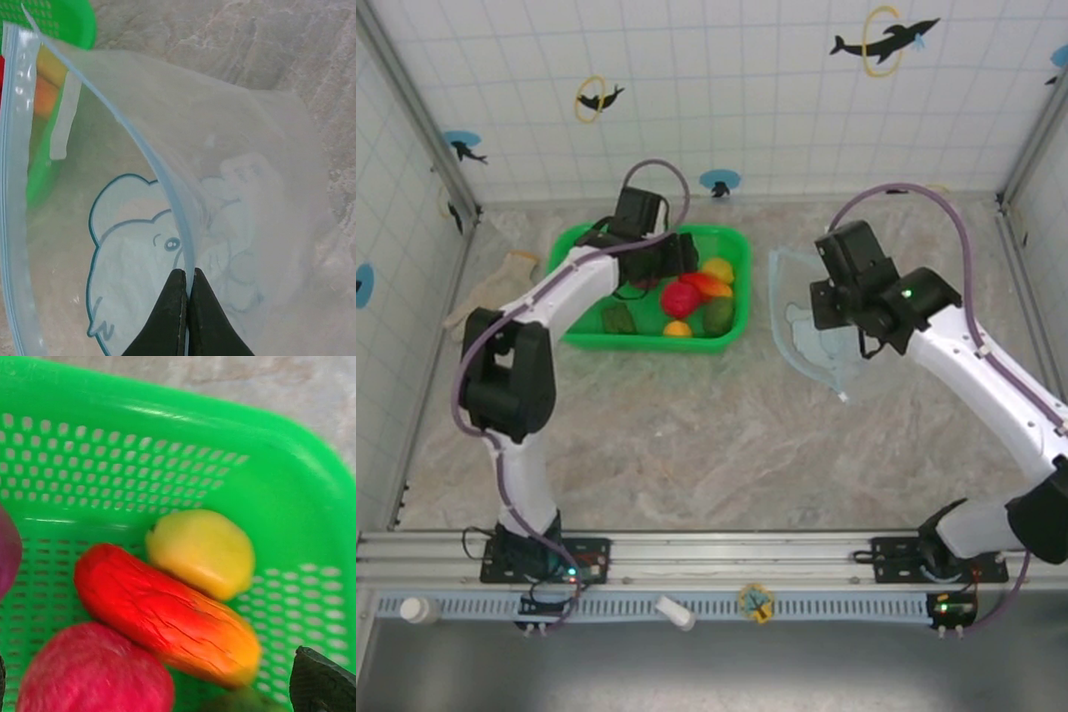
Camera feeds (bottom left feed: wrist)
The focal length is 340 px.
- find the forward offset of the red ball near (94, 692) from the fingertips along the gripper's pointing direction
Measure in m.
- 0.024 m.
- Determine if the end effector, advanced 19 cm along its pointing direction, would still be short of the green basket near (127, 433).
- No.
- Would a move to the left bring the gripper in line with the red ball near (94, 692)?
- Yes.
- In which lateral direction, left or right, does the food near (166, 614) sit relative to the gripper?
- Right.
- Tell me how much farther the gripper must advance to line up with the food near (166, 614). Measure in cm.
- 7.3 cm.
